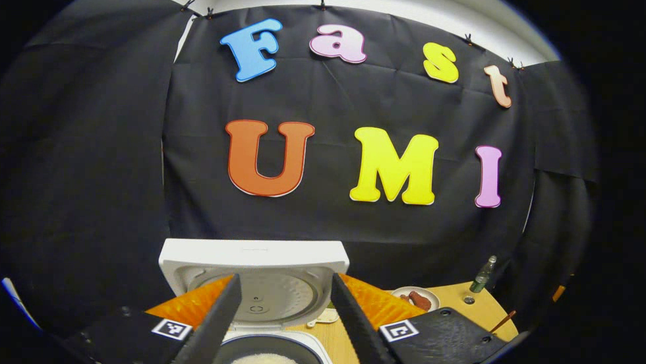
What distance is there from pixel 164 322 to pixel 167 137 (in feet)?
2.660

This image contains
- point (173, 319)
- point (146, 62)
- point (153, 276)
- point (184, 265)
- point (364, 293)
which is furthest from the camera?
point (153, 276)

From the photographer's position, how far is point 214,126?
0.660 metres

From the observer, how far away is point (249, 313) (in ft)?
0.848

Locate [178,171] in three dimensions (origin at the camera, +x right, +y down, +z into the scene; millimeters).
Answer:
(-528, -49, 644)

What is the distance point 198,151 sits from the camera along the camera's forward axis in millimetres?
657

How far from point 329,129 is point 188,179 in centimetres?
55.2

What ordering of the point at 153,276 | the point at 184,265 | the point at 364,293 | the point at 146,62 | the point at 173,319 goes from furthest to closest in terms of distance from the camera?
the point at 153,276 → the point at 146,62 → the point at 184,265 → the point at 364,293 → the point at 173,319

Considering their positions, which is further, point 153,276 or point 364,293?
point 153,276

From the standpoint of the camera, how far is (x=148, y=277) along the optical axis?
526mm

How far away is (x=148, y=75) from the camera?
0.466m

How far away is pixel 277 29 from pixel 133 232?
1037mm

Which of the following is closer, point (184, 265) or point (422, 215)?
point (184, 265)

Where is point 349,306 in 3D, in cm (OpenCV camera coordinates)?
(1.9, 8.5, 10.7)

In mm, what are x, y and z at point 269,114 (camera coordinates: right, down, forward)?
(-181, -268, 679)

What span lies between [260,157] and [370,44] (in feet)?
2.171

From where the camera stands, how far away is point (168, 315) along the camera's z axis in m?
0.067

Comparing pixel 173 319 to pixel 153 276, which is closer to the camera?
pixel 173 319

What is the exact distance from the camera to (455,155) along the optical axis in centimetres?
69.5

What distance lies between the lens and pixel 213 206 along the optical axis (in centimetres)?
68.4

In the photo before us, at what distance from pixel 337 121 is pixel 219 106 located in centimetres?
43.1

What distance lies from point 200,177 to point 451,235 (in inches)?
39.12

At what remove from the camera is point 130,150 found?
0.473 meters
